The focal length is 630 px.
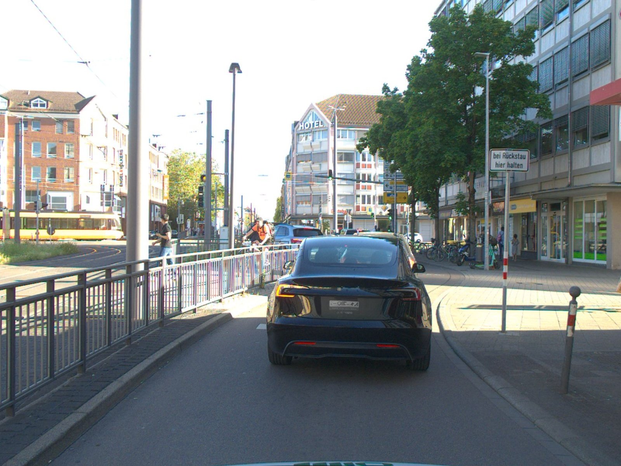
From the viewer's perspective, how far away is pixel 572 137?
29311mm

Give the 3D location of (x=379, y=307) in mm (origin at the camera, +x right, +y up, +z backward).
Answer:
(698, -717, -6356)

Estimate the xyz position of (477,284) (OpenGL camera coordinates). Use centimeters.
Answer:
(479, -140, -1797)

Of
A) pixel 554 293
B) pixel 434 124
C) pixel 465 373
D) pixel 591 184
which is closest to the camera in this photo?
pixel 465 373

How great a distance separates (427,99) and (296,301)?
2428 centimetres

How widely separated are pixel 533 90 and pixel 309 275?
2416 cm

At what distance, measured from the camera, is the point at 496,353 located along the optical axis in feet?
25.5

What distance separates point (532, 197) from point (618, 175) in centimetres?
434

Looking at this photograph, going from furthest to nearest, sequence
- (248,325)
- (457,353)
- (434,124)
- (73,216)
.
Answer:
(73,216) → (434,124) → (248,325) → (457,353)

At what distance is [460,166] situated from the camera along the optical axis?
93.1ft

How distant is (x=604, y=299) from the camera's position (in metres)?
14.4

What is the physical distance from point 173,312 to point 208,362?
133 inches

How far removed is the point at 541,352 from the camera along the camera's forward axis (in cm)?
786

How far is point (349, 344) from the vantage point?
627cm

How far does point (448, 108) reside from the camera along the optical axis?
27.6m

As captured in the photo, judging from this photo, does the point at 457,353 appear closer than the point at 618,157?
Yes

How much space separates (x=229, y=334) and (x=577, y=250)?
24.0 m

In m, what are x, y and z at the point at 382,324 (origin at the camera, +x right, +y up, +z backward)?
(0.71, -0.85, -6.17)

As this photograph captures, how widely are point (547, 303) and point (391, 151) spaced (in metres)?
22.6

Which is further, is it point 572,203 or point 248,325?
point 572,203

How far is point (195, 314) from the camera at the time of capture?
1023 centimetres

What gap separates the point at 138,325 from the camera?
7651 mm

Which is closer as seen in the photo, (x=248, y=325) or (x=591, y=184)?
(x=248, y=325)
